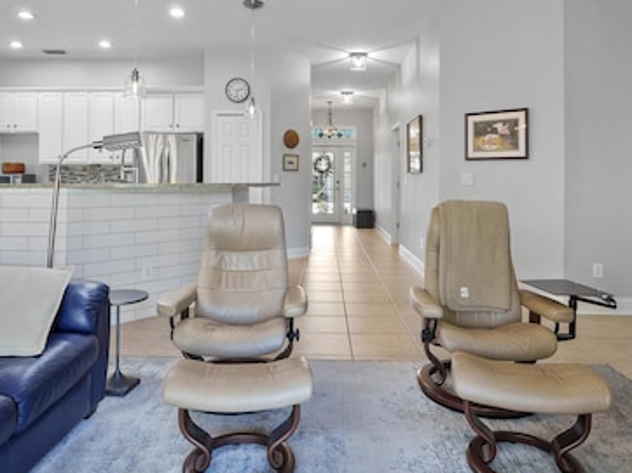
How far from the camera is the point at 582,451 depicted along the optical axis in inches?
82.2

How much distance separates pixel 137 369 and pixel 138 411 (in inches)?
20.0

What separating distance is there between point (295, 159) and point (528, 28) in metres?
3.61

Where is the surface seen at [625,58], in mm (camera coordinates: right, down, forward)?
(2606, -1516, 3648)

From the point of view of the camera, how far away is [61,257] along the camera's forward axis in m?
3.27

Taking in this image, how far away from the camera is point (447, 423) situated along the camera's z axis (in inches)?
90.0

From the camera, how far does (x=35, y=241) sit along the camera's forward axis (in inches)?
126

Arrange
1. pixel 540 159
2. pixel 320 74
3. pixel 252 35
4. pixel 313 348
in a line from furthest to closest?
pixel 320 74 → pixel 252 35 → pixel 540 159 → pixel 313 348

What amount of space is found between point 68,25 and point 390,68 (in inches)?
181

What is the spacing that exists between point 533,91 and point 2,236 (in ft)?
14.3

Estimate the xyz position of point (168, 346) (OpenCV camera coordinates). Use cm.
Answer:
(-102, 73, 321)

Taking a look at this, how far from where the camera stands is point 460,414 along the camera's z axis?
236cm

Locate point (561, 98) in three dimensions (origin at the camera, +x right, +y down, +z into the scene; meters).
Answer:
(2.06, -1.18, 3.69)

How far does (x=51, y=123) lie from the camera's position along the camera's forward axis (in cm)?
610

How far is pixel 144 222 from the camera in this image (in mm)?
3810

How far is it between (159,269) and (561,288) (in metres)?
3.07

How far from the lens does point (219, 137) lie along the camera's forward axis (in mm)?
5979

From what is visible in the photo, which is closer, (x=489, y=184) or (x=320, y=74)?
(x=489, y=184)

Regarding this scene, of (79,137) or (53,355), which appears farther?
(79,137)

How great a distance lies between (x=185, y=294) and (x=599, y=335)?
3.01 meters

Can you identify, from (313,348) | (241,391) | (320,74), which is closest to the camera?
(241,391)

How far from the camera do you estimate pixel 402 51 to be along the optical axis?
19.9 ft

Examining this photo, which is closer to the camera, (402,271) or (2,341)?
(2,341)
